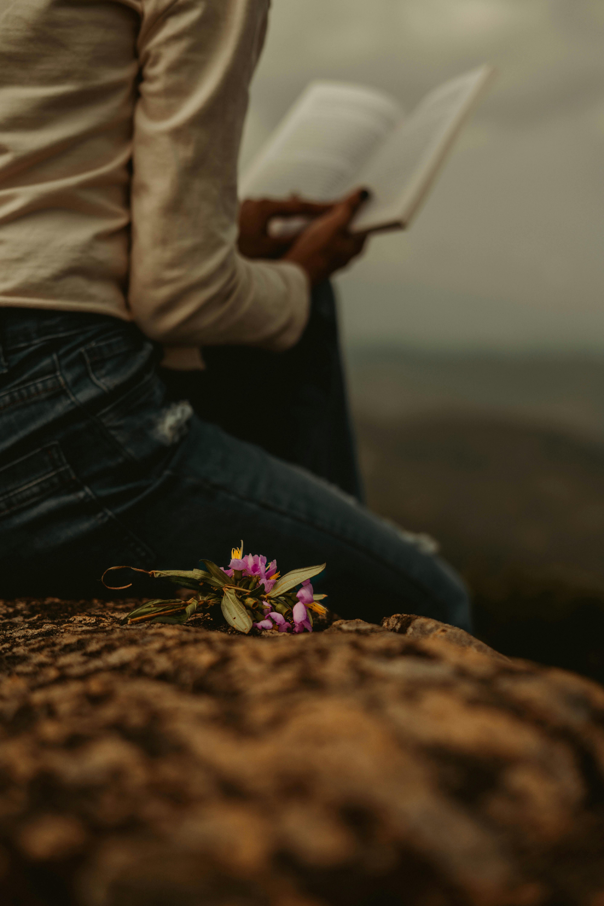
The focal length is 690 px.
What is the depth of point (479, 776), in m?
0.185
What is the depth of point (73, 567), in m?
0.374
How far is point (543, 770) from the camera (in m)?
0.189
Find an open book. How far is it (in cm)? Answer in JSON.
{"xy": [364, 148], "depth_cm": 66.4}
